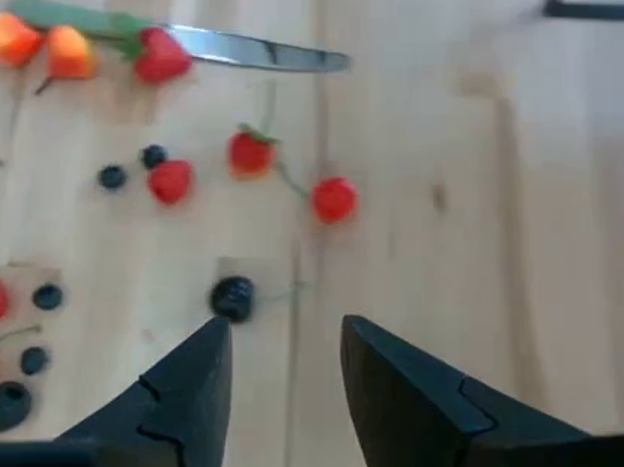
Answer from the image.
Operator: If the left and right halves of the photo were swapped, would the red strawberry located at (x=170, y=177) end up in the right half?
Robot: yes
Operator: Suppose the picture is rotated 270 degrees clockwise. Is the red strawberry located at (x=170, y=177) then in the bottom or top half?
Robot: bottom
